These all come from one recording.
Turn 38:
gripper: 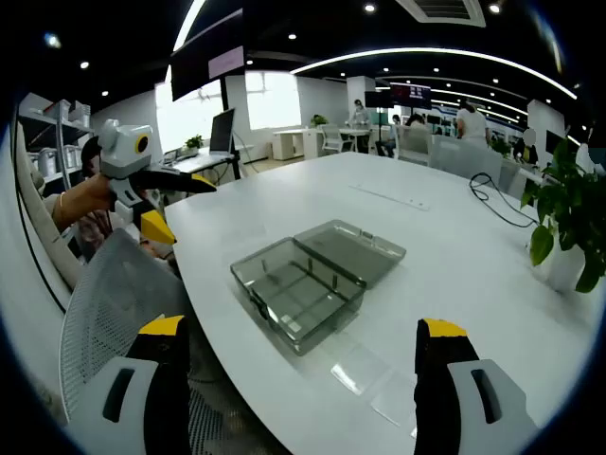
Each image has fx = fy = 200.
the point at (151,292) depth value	234mm
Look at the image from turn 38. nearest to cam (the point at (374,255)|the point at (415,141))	the point at (374,255)
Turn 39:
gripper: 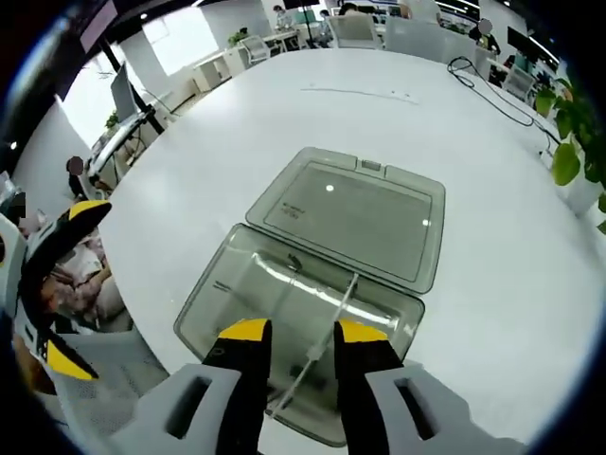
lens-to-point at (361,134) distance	262mm
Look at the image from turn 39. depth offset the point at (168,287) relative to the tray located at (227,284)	29mm
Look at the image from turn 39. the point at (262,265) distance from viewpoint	192mm
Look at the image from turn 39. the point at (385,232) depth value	154mm
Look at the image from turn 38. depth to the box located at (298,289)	304mm
